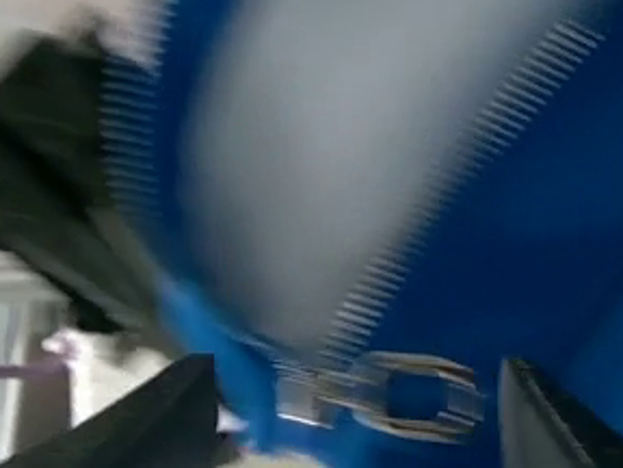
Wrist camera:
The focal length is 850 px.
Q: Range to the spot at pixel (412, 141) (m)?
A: 0.163 meters, roughly.
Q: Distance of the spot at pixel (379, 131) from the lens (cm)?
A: It's about 16.3 centimeters away.
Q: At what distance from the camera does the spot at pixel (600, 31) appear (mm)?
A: It's about 152 millimeters away.
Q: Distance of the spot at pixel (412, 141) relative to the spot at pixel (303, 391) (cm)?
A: About 6.5 centimeters apart.
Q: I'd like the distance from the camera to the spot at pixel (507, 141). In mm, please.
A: 163 millimeters, roughly.
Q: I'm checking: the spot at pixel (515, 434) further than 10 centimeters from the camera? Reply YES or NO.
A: YES
